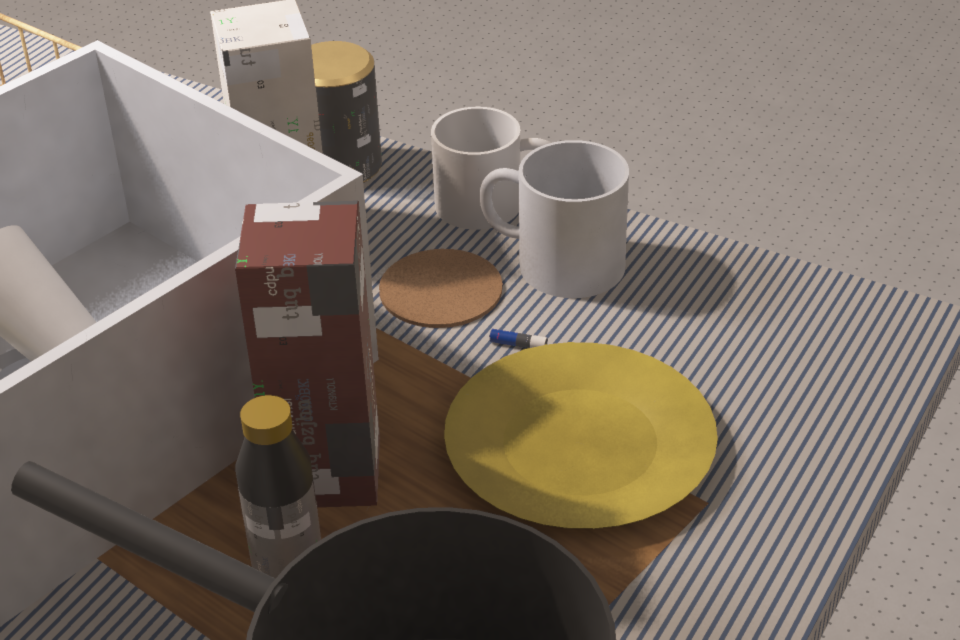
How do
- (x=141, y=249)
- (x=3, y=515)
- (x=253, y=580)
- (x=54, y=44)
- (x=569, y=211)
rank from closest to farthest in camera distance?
(x=253, y=580) < (x=3, y=515) < (x=569, y=211) < (x=141, y=249) < (x=54, y=44)

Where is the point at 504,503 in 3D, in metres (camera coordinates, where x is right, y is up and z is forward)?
(0.017, -0.124, 1.070)

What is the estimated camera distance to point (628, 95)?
3.240 m

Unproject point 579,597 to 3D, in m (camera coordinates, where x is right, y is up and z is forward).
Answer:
(0.057, -0.158, 0.903)

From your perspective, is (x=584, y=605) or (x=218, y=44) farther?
(x=218, y=44)

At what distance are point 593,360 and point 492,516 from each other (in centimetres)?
28.8

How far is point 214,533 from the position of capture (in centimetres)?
107.5

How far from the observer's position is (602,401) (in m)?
1.163

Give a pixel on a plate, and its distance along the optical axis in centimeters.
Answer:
(580, 435), 113.5 centimeters

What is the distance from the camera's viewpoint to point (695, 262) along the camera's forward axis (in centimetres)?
129.9

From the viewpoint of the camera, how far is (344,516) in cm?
108.5

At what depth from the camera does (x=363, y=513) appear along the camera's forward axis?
1.086m

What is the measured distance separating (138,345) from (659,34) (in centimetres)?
258.2

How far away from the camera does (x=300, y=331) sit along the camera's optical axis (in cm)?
99.2

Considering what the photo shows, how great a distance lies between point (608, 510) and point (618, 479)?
0.039m

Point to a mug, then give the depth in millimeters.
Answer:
(473, 169), 1305 millimeters

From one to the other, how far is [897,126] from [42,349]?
7.724 feet

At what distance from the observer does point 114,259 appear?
131.7 cm
